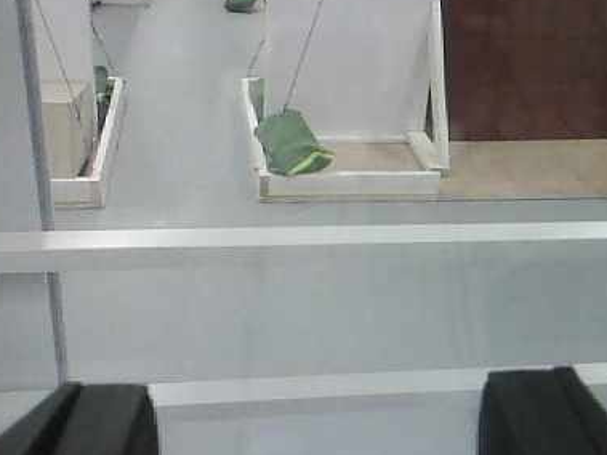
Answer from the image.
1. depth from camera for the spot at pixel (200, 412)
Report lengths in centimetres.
31.9 centimetres.
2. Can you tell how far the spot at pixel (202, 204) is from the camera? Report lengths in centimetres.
32.6 centimetres.
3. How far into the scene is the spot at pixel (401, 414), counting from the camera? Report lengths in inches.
14.2 inches.
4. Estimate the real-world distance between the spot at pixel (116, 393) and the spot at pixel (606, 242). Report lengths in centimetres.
24.6 centimetres.
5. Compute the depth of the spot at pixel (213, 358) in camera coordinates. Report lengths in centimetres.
31.4 centimetres.
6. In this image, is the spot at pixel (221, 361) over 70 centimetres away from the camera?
No.
